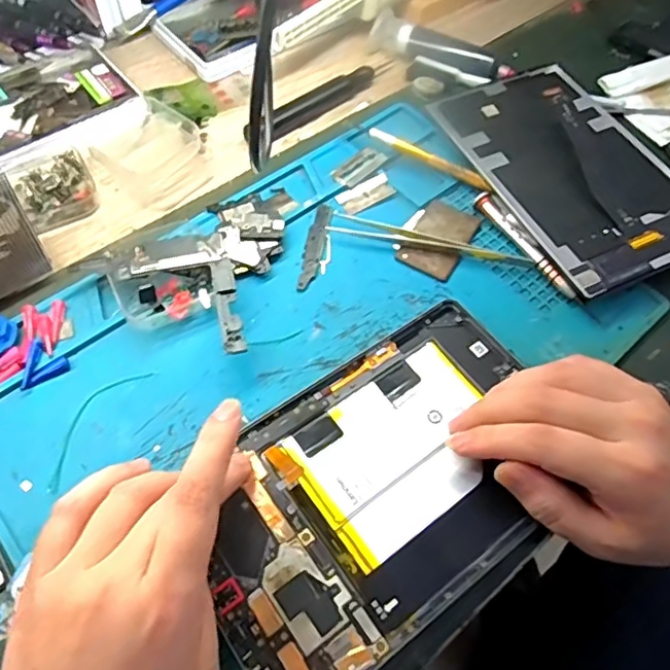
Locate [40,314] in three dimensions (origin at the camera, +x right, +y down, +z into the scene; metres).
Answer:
(-0.170, -0.012, 0.351)

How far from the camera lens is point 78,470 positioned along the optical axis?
1.033 ft

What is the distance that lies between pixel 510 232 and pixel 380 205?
0.09 m

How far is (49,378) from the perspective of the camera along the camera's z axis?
1.108ft

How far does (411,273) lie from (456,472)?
13.3cm

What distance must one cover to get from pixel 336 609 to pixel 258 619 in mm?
35

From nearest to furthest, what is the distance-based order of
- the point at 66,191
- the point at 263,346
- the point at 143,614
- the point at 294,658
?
the point at 143,614 → the point at 294,658 → the point at 263,346 → the point at 66,191

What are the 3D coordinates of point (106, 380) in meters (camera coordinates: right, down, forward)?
(-0.127, 0.025, 0.340)

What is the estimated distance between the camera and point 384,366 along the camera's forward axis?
34.8 centimetres

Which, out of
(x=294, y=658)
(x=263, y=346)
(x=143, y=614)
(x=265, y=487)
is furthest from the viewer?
(x=263, y=346)

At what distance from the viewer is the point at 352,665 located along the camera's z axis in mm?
269

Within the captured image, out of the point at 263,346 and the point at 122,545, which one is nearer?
the point at 122,545

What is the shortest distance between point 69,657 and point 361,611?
122 mm

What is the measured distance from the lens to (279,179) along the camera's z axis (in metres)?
0.42

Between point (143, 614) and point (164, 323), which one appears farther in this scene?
point (164, 323)

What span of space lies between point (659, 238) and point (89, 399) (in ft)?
1.17

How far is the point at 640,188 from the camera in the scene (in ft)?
1.34

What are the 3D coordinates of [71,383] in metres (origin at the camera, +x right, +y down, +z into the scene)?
(-0.145, 0.026, 0.338)

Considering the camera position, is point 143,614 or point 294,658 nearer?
point 143,614

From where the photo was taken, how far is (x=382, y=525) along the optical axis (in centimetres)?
30.1

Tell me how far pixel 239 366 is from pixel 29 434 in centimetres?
11.4

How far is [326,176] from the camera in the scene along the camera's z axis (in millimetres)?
425

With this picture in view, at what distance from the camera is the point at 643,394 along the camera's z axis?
29.5cm
